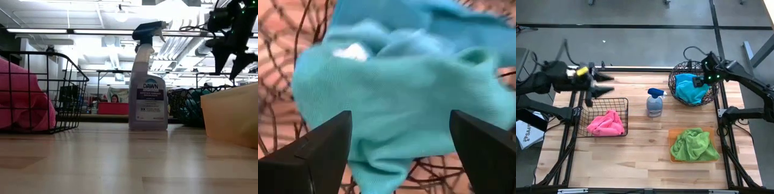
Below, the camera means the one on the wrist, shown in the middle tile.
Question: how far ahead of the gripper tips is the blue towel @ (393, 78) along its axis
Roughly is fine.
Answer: Around 0.06 meters forward.

